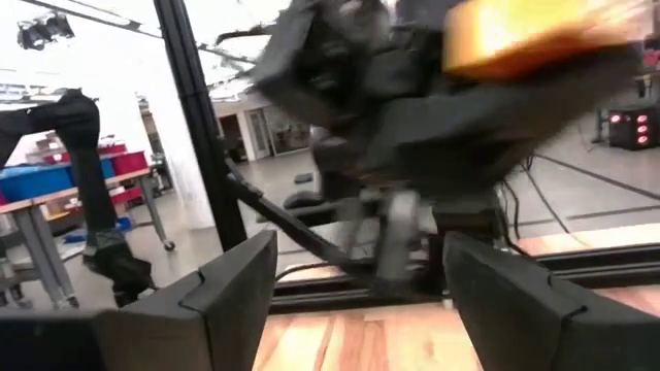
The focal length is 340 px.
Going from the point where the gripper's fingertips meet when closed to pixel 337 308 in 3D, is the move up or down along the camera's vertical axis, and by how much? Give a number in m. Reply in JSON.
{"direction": "down", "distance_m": 0.173}

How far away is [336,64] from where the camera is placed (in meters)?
0.162

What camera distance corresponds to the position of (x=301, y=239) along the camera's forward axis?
511 mm

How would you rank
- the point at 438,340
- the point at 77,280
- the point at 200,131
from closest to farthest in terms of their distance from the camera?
1. the point at 438,340
2. the point at 200,131
3. the point at 77,280

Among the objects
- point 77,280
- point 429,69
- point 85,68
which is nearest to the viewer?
point 429,69

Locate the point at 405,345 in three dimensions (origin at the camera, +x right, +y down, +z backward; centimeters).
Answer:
(9.5, 19.9, -41.7)

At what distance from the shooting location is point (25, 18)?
3.236m

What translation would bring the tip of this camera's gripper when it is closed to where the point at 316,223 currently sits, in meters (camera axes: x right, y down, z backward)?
(-0.048, 0.080, -0.812)

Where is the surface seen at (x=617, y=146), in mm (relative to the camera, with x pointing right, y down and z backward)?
(3604, -504, -4168)

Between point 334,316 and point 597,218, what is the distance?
276.1 centimetres

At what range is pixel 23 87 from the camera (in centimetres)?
334.8

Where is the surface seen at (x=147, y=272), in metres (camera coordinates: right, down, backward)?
(-0.343, 0.161, -0.629)

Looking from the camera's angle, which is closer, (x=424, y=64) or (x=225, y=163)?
(x=424, y=64)

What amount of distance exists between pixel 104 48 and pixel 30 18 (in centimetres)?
61.9

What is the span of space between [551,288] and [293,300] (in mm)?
524

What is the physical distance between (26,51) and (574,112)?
465.8 cm

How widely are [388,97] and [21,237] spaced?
305.5 cm

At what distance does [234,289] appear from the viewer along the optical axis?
2.79 inches

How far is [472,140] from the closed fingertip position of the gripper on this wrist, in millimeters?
57

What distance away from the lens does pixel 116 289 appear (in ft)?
1.980

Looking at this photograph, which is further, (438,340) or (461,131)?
(438,340)

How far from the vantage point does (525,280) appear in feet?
0.231

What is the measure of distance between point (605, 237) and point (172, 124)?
12.000ft

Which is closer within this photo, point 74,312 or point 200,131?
point 74,312

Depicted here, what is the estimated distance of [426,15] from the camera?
145 mm

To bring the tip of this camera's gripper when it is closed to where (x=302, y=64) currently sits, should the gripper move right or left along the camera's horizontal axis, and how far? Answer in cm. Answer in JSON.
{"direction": "left", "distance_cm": 2.3}

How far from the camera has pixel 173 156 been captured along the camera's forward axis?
11.652 ft
